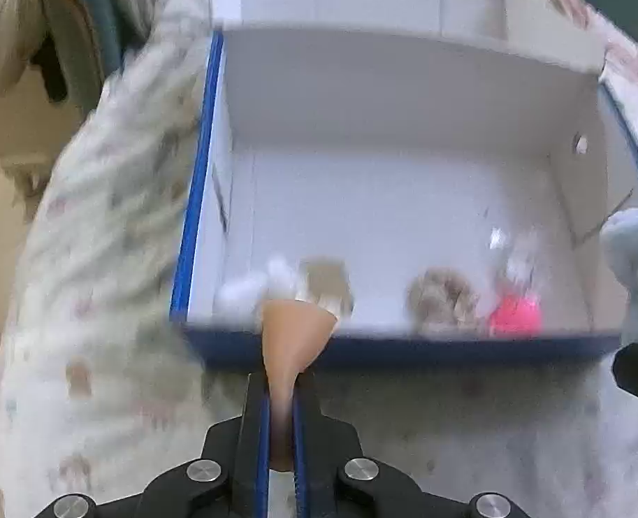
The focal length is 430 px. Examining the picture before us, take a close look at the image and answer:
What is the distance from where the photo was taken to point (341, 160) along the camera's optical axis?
0.384 m

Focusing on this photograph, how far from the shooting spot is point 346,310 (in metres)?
0.317

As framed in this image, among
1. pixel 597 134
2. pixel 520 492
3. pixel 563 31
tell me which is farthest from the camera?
pixel 563 31

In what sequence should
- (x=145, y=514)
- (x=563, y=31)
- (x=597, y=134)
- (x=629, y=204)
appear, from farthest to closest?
(x=563, y=31) → (x=597, y=134) → (x=629, y=204) → (x=145, y=514)

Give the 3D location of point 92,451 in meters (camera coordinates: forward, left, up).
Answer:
(0.234, 0.147, -0.127)

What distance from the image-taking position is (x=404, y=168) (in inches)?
15.15

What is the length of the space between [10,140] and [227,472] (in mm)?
1089

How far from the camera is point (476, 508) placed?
0.221ft

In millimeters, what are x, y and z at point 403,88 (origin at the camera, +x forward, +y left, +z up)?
(341, -74, 144)

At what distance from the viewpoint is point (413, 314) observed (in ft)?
1.053

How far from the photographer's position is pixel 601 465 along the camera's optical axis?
0.257 metres

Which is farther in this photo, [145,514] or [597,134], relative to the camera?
[597,134]

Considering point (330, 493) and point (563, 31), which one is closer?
point (330, 493)

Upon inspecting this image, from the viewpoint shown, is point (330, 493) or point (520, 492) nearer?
point (330, 493)

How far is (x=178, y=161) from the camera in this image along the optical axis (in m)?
0.400

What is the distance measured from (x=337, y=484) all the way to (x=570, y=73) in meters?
0.384

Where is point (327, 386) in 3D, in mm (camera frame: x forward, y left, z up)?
(287, -7, -87)

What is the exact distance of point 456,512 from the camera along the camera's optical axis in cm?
7.1

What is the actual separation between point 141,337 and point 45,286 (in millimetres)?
113

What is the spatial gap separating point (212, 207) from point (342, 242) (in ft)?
0.384

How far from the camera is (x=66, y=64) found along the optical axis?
0.492 meters

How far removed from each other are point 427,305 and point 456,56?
0.657 ft

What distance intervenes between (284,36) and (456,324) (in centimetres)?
25.1
